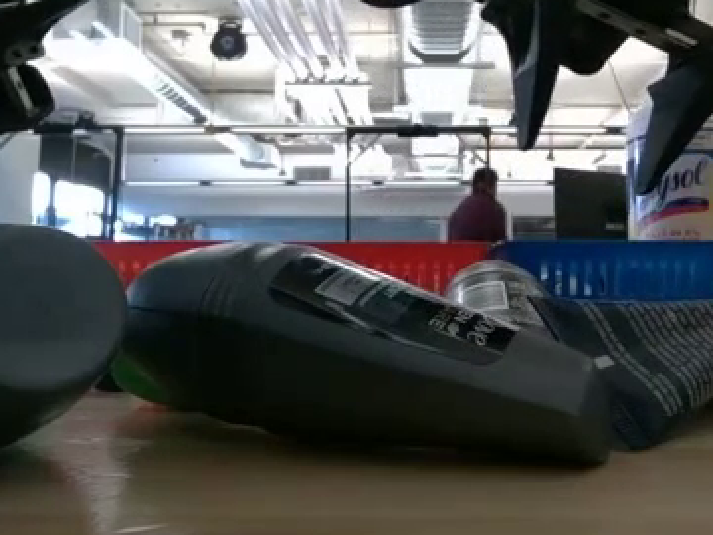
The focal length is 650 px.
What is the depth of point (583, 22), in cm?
36.2
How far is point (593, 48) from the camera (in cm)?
37.7
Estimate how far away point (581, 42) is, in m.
0.38
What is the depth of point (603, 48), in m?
0.38
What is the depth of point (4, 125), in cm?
40.0
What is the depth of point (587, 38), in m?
0.37
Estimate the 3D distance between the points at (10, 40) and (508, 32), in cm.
29.7
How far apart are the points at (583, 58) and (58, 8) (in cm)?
31.8
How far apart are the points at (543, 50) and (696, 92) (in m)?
0.08
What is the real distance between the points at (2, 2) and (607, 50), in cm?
41.2
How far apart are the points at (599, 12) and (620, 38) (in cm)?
5.5
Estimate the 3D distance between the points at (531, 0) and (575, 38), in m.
0.09
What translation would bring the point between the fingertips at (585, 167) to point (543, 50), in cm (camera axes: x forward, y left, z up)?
-2.1, 2.3, 4.9
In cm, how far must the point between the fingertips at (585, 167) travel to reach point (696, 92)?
6.1
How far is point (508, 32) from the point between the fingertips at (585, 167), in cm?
7.6
